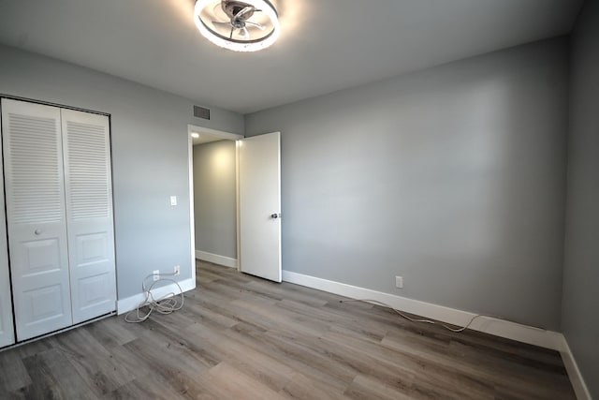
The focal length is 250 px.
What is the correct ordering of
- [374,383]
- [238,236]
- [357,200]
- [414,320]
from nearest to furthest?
[374,383] → [414,320] → [357,200] → [238,236]

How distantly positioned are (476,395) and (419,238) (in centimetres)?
133

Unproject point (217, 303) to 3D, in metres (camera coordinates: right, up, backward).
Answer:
(-0.97, -1.22, -3.01)

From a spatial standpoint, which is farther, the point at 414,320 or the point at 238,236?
the point at 238,236

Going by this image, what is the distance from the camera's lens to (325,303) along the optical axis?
9.75 ft

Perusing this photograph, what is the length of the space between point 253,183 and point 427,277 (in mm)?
2601

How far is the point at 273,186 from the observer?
144 inches

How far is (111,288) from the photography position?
8.86ft

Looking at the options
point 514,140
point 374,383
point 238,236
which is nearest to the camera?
point 374,383

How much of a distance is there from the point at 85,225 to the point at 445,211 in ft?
11.6

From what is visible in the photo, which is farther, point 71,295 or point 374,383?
point 71,295

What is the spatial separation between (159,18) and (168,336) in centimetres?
257

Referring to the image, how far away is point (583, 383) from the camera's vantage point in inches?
61.3

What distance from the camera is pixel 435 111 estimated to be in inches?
99.1

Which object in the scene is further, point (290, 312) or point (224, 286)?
point (224, 286)

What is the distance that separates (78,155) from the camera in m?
2.46

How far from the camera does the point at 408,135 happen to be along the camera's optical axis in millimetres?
2672

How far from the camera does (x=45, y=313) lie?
7.60ft

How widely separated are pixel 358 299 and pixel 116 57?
11.5 ft

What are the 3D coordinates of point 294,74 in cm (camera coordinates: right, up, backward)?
(-5, 131, -265)

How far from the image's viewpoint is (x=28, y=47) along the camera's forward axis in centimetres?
212

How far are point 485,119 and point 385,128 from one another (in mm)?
894

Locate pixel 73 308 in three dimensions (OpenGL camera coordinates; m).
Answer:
(-2.19, -1.05, -2.47)
